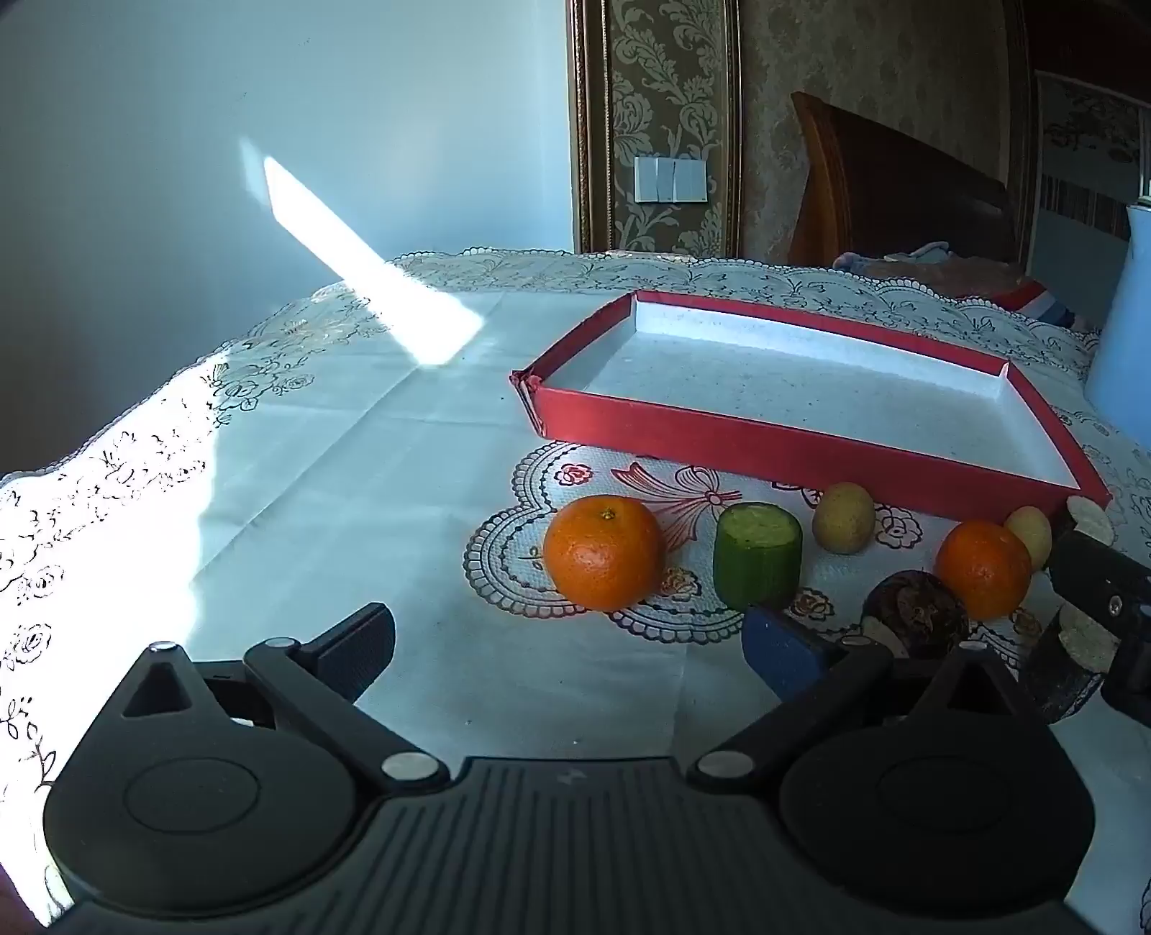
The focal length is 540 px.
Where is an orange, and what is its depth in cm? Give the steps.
Position in the image: (601, 544)
Edges: (543, 545), (663, 560)
Apparent span = √((663 - 543)² + (560 - 545)²) = 121 px
Physical span ≈ 4.1 cm
Distance from the camera = focal length × physical span / apparent span = 540 × 4.1 / 121 = 18.3 cm
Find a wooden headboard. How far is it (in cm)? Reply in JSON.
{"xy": [881, 193], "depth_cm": 111.9}
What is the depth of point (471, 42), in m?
0.658
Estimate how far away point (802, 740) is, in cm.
6.2
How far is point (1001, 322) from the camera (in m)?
0.508
